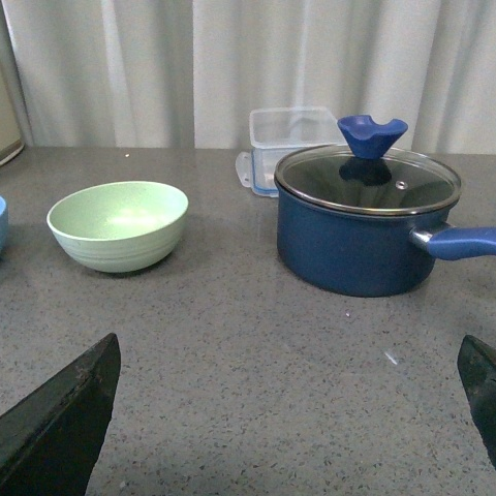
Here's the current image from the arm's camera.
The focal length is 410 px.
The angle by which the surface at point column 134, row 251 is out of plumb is 15 degrees.
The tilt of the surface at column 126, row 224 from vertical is 43 degrees.
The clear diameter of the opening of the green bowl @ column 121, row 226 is 5.0 inches.
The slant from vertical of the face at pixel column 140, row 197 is 20 degrees.
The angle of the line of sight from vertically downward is 59 degrees.
